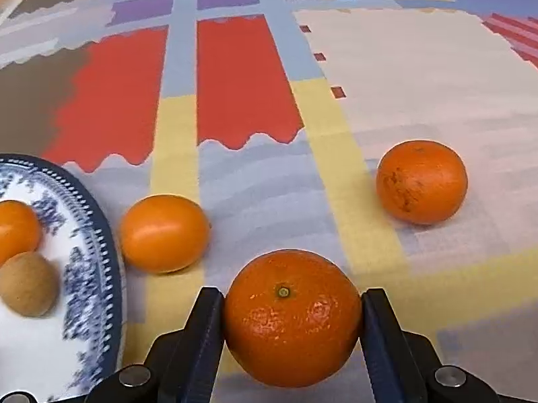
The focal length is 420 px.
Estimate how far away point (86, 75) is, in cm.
28.0
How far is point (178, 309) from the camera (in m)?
0.16
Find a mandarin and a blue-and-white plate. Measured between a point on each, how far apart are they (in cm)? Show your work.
Mandarin: pixel (293, 330), depth ≈ 9.6 cm
Blue-and-white plate: pixel (93, 239), depth ≈ 16.2 cm
Difference across the image ≈ 8.6 cm
Depth difference = 16.2 − 9.6 = 6.6 cm
Distance = √(difference across the image² + depth difference²) = √(8.6² + 6.6²) = 10.8 cm
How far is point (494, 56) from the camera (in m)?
0.30
